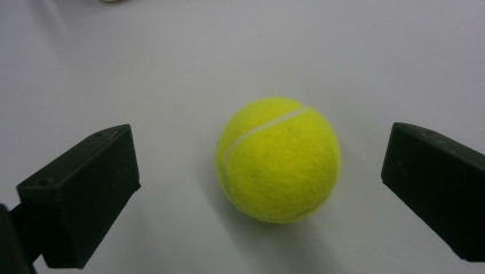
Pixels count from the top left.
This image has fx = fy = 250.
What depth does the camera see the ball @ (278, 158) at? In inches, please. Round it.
4 in
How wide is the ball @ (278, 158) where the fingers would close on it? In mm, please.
59 mm
